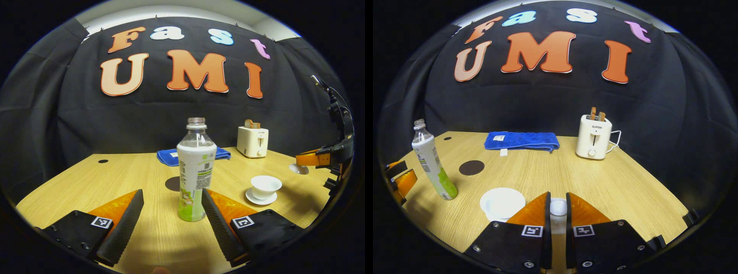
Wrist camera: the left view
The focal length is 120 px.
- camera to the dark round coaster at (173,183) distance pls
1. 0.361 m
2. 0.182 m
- 1.
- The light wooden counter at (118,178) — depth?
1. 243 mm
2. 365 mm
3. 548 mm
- 2.
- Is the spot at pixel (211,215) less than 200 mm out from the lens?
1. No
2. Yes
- 2.
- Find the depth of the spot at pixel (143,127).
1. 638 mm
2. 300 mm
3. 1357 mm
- 1.
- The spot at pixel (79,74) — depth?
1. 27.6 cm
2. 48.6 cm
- 2.
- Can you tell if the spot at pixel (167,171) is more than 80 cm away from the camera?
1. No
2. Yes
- 1.
